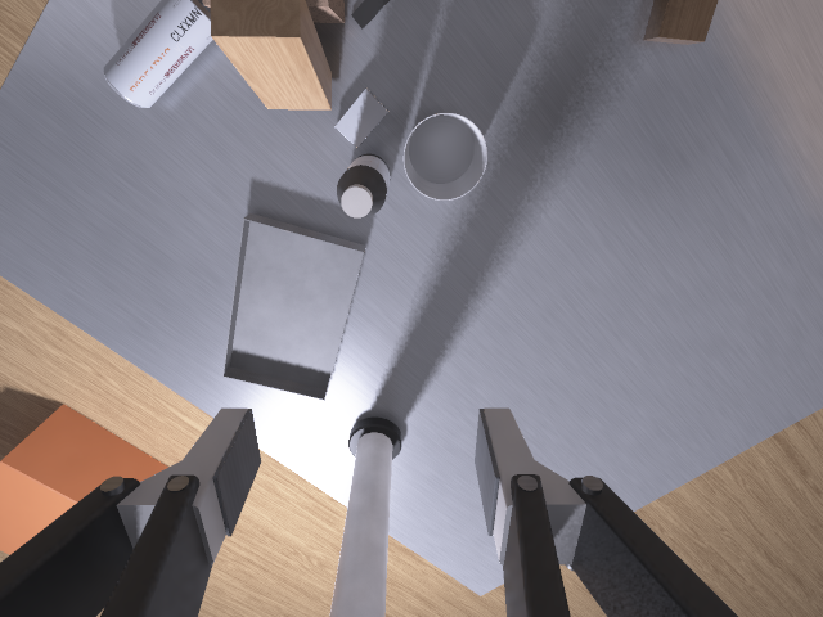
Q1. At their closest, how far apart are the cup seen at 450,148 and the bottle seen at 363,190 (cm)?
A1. ~2.3cm.

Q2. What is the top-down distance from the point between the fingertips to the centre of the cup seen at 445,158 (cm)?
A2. ~5.7cm.

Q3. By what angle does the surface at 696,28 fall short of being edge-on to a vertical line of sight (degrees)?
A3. ~90 deg.

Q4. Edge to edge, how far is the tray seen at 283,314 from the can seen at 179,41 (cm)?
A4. ~15.4cm.

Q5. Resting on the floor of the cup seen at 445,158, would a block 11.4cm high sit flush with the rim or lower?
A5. No.

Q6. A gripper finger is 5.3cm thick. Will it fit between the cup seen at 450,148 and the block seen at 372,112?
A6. No.

